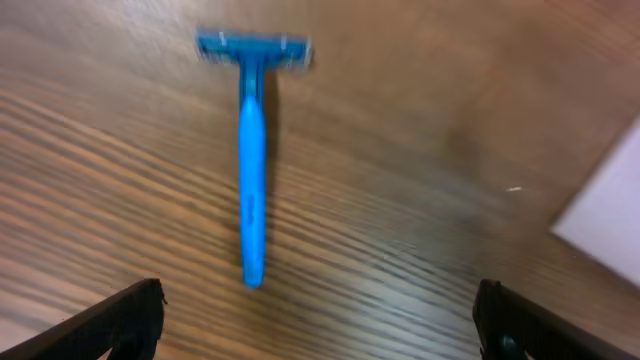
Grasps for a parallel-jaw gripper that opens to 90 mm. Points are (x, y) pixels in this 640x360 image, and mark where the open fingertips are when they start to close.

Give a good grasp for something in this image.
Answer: [[216, 172], [292, 177]]

